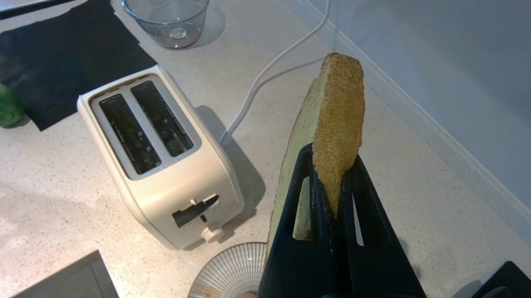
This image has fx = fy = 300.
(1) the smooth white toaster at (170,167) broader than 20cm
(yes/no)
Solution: no
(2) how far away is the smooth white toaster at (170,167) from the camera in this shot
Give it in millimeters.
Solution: 356mm
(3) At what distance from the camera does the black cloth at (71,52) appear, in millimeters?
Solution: 639mm
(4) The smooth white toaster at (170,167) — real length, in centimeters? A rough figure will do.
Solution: 26cm
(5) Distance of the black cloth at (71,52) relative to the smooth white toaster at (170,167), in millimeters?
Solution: 509mm
